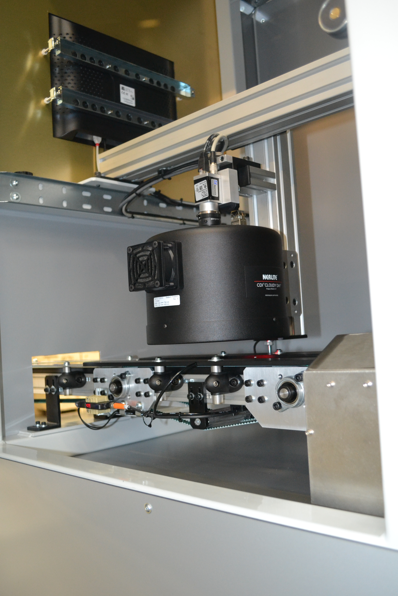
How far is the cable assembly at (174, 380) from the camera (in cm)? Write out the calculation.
Opposite edges: (155, 401), (223, 401)
Actual size ~ 8.9 cm
Size in the image = 223 - 155 = 68 px
Focal length ~ 550 px
Distance = focal length * actual size / size in the image = 550 * 8.9 / 68 = 72.0 cm
